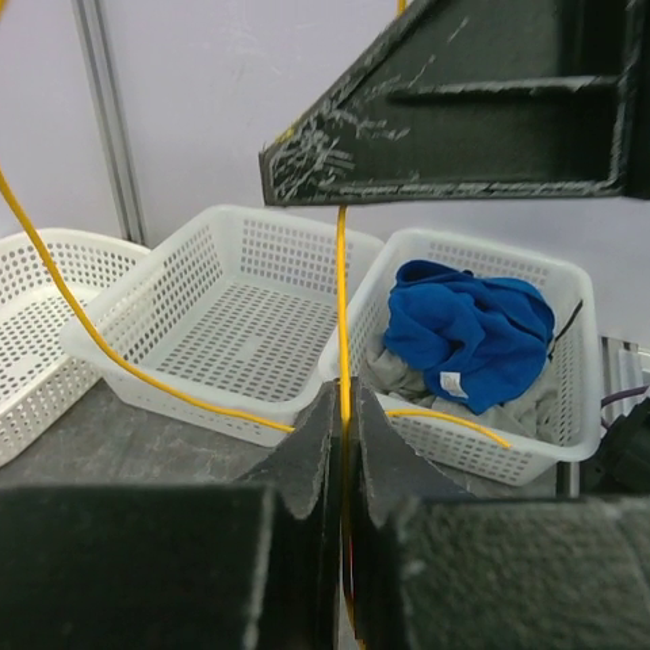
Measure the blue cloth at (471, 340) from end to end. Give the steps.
True size ≈ 16.5 cm
Endpoints: (389, 324), (546, 356)
Apparent size = √((546 − 389)² + (356 − 324)²) = 160 px
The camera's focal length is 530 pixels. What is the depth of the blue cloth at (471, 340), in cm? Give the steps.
Depth = focal length × true size / apparent size = 530 × 16.5 / 160 = 54.7 cm
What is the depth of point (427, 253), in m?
0.741
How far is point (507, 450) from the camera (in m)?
0.478
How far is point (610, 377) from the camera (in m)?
0.687
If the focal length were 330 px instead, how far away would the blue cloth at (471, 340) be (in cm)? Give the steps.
Depth = focal length × true size / apparent size = 330 × 16.5 / 160 = 34.0 cm
